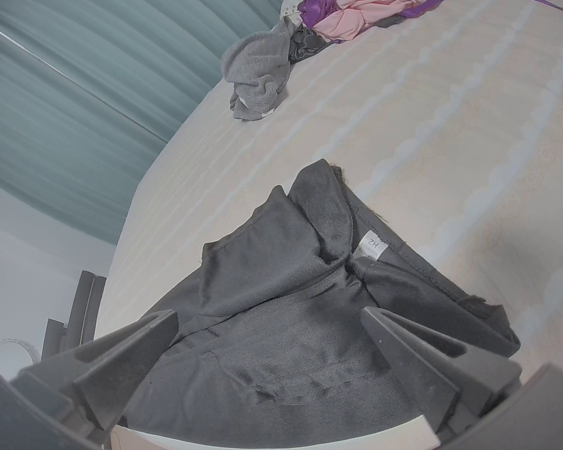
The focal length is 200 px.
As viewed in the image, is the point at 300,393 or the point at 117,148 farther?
the point at 117,148

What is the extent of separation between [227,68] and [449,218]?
1.563 feet

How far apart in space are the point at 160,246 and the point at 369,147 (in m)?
0.455

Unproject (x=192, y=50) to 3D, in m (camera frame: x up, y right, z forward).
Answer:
(1.188, -0.585, 1.005)

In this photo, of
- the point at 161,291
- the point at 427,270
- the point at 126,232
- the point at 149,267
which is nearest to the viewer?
the point at 427,270

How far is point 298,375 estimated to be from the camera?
0.126m

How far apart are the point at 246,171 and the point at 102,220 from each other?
2437 millimetres

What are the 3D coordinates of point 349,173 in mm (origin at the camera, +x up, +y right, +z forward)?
(48, 66, 185)

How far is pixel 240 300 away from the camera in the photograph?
183 millimetres

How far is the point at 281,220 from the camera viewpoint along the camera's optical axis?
0.641 feet

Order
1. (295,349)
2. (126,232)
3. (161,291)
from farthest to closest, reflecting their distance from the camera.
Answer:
(126,232) > (161,291) > (295,349)

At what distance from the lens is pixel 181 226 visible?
38.3cm

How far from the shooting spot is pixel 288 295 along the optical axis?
0.518 ft

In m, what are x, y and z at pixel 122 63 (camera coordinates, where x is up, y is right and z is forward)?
(1.114, -1.081, 0.880)

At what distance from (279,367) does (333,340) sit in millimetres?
48

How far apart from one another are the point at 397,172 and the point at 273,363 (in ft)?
0.595

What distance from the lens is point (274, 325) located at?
0.509 ft

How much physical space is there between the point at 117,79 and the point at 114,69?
8.0cm

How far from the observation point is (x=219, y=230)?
0.286 metres

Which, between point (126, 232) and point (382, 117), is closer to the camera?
point (382, 117)

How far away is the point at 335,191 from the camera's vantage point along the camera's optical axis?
17.0cm

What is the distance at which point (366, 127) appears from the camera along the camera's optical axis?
19.2 cm

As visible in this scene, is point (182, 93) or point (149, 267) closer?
point (149, 267)
